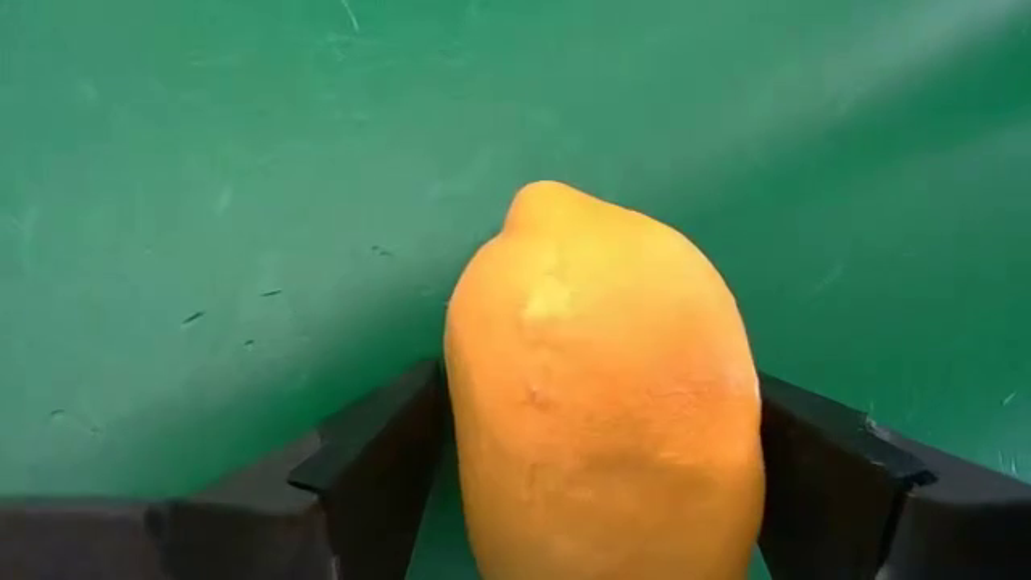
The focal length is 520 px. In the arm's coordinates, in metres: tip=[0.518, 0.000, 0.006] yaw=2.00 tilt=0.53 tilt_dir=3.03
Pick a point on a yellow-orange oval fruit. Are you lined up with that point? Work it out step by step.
Yellow-orange oval fruit: pixel (604, 387)
Going straight down, the gripper lands at: (567, 386)
Offset right in the image ≈ -0.009 m (as if seen from straight overhead; perspective puts the point's pixel right of the landing spot)
Offset up in the image ≈ 0.003 m
Image right, in the arm's axes = (cos(yaw), sin(yaw)) = (cos(2.00), sin(2.00)) = (-0.416, 0.909)
Image up, in the arm's axes = (-sin(yaw), cos(yaw)) = (-0.909, -0.416)
Move = offset right · image right + offset up · image up = -0.009 · (-0.416, 0.909) + 0.003 · (-0.909, -0.416) = (0.001, -0.009) m
New position = tip + move = (0.518, 0.000) + (0.001, -0.009) = (0.519, -0.009) m
Distance to move = √(0.001² + (-0.009)²) = 0.009 m
Lined up (within 0.02 m)? 0.009 < 0.02, so yes
